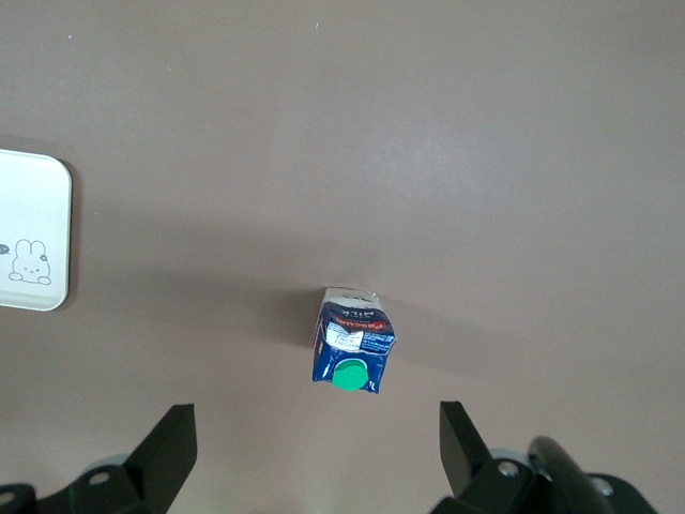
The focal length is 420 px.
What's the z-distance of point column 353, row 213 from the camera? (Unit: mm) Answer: 575
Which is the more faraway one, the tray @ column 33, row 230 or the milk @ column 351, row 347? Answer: tray
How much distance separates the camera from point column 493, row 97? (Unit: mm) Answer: 547
